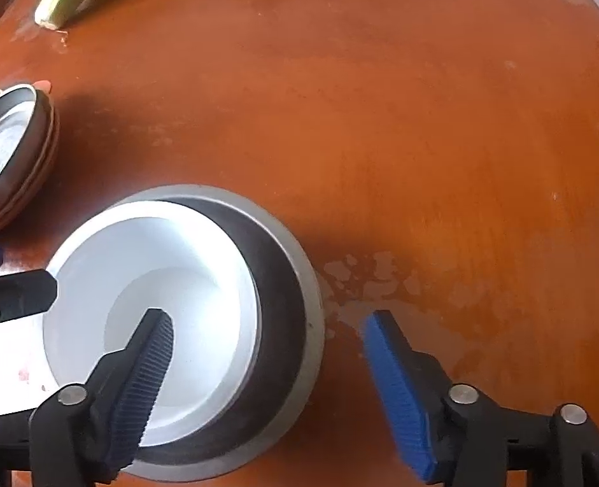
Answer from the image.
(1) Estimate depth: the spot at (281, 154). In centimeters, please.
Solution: 24.9
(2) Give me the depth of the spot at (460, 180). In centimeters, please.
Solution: 23.4
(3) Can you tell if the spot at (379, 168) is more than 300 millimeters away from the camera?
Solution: no
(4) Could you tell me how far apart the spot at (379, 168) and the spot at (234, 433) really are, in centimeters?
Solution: 17.3
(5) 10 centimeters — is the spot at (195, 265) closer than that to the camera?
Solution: no
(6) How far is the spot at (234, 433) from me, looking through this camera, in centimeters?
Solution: 14.7
